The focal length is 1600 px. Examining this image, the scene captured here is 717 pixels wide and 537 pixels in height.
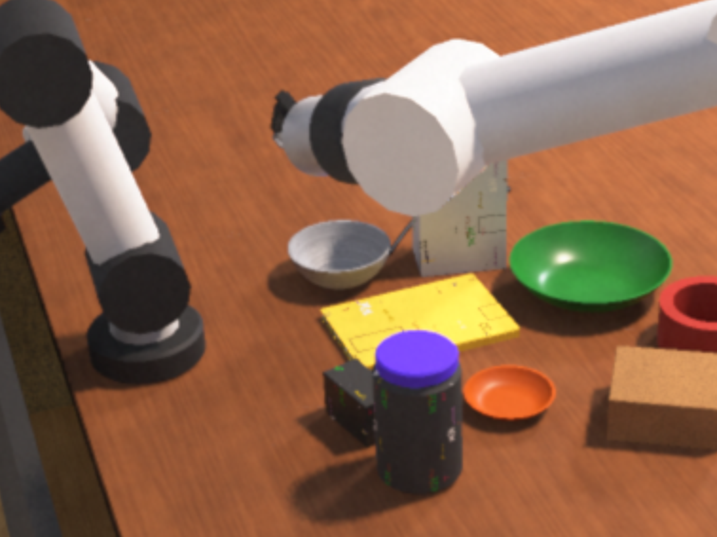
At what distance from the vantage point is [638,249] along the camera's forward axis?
1756 millimetres

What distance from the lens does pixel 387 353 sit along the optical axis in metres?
1.404

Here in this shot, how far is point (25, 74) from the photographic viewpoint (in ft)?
4.681

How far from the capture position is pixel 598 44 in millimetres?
1002

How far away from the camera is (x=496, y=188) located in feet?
5.659

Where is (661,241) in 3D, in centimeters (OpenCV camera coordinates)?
(34.3, -3.0, 181.4)

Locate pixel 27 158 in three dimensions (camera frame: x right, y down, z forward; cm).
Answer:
(-33.0, -11.0, 159.6)

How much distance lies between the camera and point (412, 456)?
1416mm

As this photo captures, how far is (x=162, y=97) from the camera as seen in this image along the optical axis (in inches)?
87.12

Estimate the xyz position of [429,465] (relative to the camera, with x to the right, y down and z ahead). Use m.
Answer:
(0.063, 0.176, 1.422)

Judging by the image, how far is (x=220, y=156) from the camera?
6.723 feet

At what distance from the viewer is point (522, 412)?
5.048 feet

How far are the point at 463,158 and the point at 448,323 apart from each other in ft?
2.211
